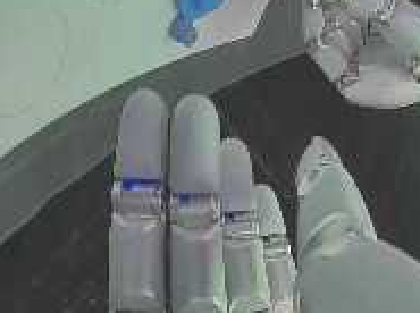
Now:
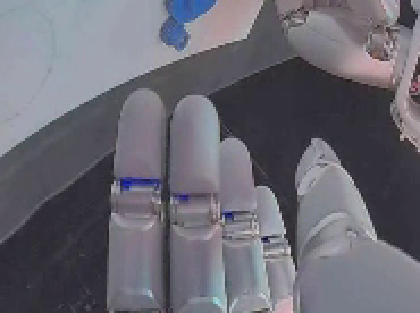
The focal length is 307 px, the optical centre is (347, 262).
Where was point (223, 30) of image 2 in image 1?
[230, 28]
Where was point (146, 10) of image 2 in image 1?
[156, 7]
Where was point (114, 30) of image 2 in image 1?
[126, 26]
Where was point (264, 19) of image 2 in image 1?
[270, 17]
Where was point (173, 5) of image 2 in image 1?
[182, 3]
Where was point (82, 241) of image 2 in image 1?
[87, 236]
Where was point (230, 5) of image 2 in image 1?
[237, 3]
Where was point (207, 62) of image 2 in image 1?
[214, 59]
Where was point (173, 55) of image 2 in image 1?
[182, 51]
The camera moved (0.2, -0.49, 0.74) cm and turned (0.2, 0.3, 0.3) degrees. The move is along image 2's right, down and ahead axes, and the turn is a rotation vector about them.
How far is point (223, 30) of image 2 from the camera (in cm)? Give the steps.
In image 1: (230, 28)
Lens distortion: too large to triangulate
Estimated depth ≈ 30.7 cm
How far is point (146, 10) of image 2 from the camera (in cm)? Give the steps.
In image 1: (156, 7)
Lens distortion: too large to triangulate
Estimated depth ≈ 17.7 cm
